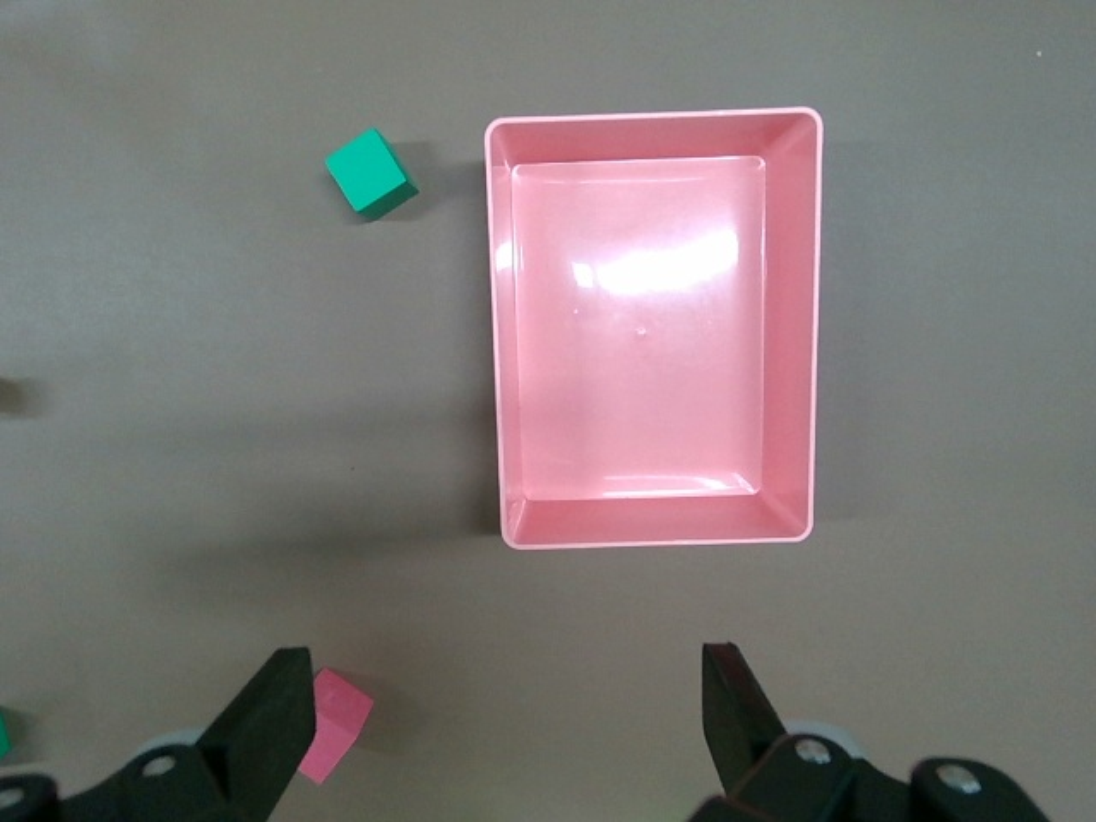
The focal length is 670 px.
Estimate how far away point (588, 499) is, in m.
0.610
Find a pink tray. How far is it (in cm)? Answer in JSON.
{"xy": [656, 235], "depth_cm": 57.3}
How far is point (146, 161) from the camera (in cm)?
57.3
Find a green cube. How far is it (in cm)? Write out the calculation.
Pixel: (367, 170)
Edge pixels: (344, 192), (396, 159)
Span in pixels = √((396 − 344)² + (192 − 159)²) = 62 px
Actual span ≈ 4.9 cm
Depth = focal length × actual span ÷ span in pixels = 670 × 4.9 ÷ 62 = 53.0 cm
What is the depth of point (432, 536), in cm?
62.1
